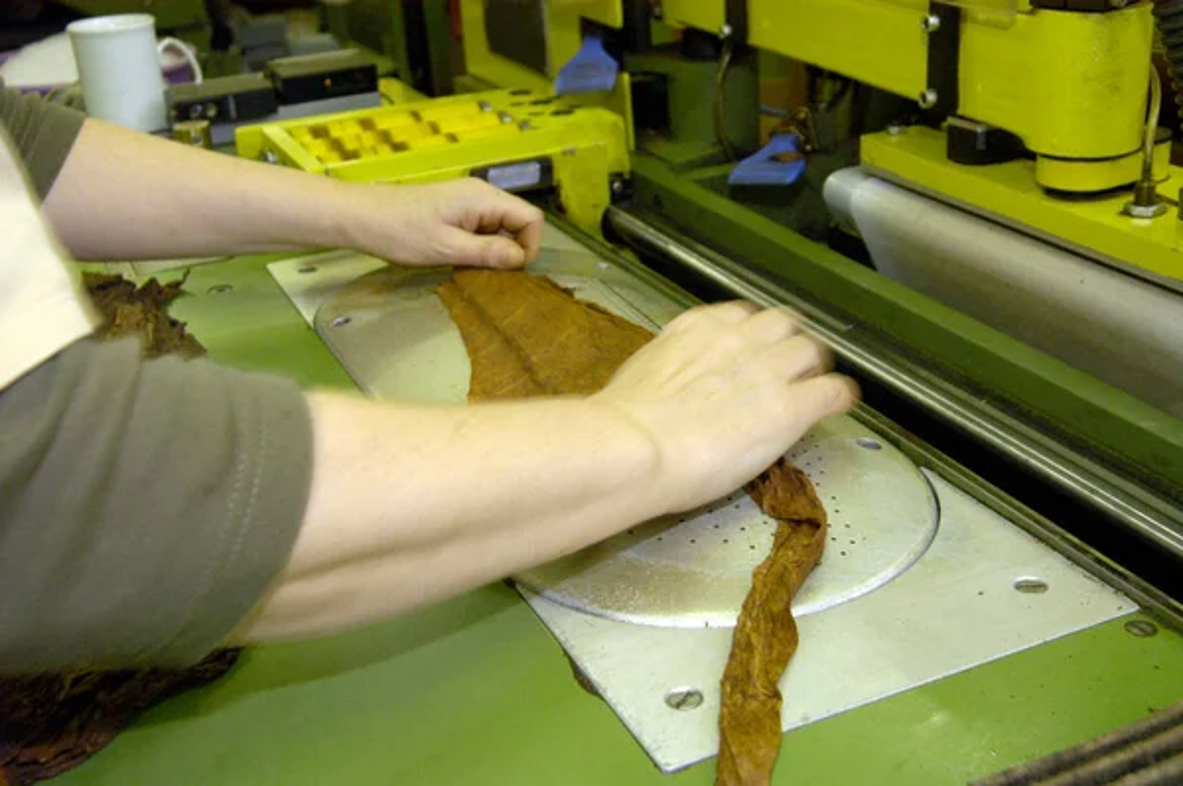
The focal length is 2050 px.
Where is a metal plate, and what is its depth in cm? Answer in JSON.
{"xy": [848, 633], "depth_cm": 105.5}
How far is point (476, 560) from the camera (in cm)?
99.9
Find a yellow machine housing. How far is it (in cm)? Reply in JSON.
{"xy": [460, 144], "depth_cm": 154.9}
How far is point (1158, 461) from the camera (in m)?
1.118
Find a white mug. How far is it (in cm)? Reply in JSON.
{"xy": [121, 69], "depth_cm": 176.2}
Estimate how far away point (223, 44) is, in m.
2.171
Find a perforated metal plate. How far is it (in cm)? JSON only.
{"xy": [742, 540], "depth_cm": 112.2}
